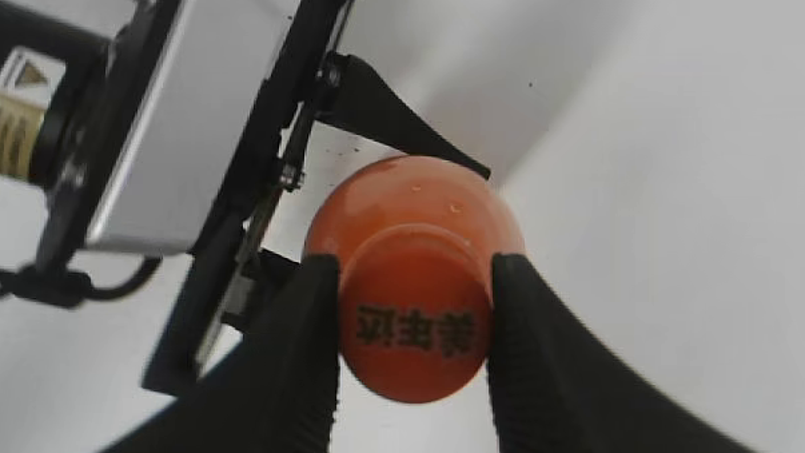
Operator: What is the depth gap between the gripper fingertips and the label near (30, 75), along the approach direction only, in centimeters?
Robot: 9.7 cm
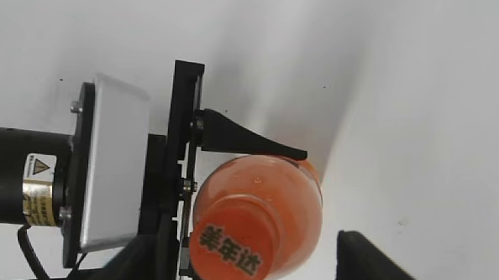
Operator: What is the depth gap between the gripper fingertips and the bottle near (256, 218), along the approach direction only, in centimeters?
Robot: 2.6 cm
